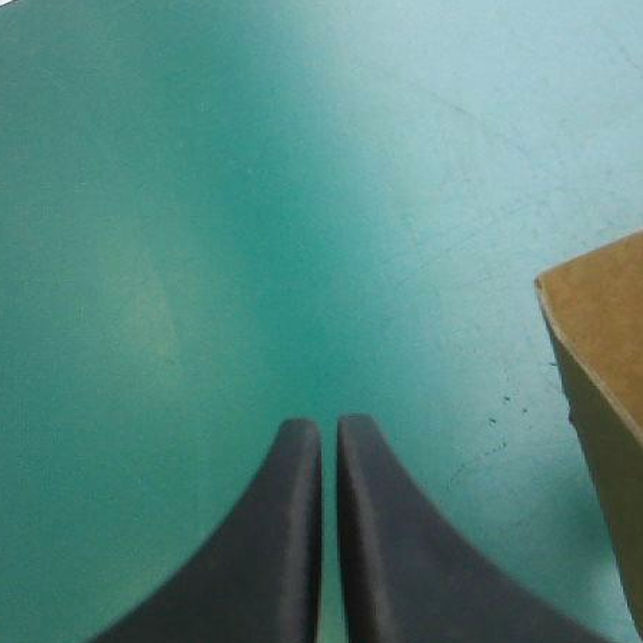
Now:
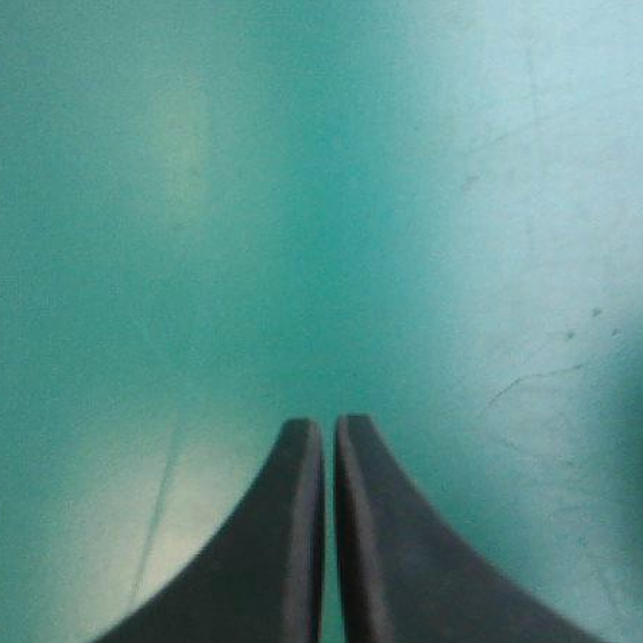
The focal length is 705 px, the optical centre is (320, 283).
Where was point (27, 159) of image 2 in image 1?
[42, 371]
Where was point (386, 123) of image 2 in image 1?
[320, 285]
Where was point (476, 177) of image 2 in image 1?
[396, 313]
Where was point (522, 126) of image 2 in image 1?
[421, 268]
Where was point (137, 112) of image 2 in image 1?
[125, 315]
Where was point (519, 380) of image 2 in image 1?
[464, 466]
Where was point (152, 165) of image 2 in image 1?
[144, 355]
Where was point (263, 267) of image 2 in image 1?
[248, 419]
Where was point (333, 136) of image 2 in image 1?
[282, 303]
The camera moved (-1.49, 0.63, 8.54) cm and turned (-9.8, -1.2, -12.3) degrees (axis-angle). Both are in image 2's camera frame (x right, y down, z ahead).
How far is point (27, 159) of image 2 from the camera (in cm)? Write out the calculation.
Match in image 1: (42, 371)
Lens distortion: small
With the camera's turn undone = (42, 371) rotated by (9.8, 1.2, 12.3) degrees = (59, 191)
Shift in x = 59 - 27 = 32 px
Pixels from centre = 59 - 320 = -261 px
Depth = (focal length × move right - pixels from centre × move ahead) / shift = (705 × (-1.49) - (-261) × 8.54) / 32 = (-1050.45 - (-2228.94)) / 32 = 1178.49 / 32 = 36.8 cm
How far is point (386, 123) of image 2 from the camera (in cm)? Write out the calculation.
Match in image 1: (320, 285)
Lens distortion: small
With the camera's turn undone = (320, 285) rotated by (9.8, 1.2, 12.3) degrees = (347, 166)
Shift in y = 166 - 123 = 43 px
Pixels from centre = 166 - 283 = -117 px
Depth = (focal length × move down - pixels from centre × move ahead) / shift = (705 × 0.63 - (-117) × 8.54) / 43 = (444.15 - (-999.18)) / 43 = 1443.33 / 43 = 33.6 cm
